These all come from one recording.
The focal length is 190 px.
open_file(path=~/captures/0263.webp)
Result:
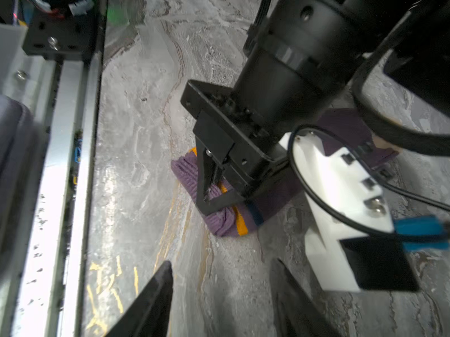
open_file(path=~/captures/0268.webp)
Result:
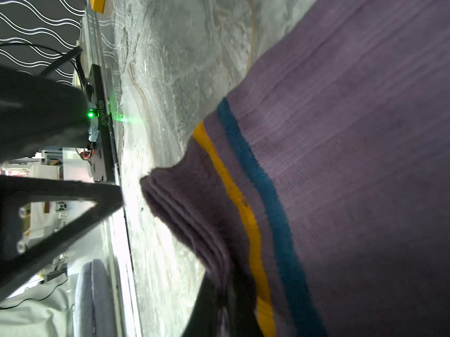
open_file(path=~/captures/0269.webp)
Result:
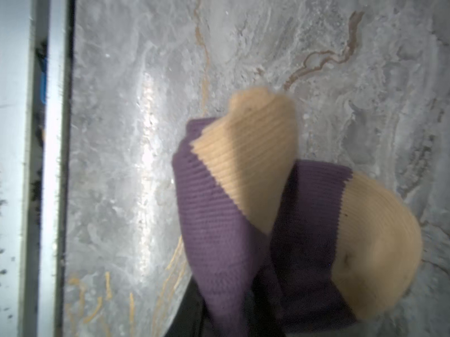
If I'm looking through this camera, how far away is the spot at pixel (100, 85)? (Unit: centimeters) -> It's about 11 cm away.
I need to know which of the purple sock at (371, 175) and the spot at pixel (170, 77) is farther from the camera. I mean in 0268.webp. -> The spot at pixel (170, 77) lies farther out.
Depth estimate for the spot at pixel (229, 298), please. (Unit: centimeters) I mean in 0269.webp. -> 6 cm.
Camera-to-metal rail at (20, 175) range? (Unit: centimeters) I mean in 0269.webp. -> Estimated at 10 cm.
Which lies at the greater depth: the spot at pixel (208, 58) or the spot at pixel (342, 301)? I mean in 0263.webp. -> The spot at pixel (208, 58) is further away.
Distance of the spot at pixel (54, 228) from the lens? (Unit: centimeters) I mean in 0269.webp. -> The depth is 11 cm.
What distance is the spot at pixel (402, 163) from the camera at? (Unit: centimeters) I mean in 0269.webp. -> 12 cm from the camera.
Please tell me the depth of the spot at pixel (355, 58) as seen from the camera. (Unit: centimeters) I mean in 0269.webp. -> 11 cm from the camera.
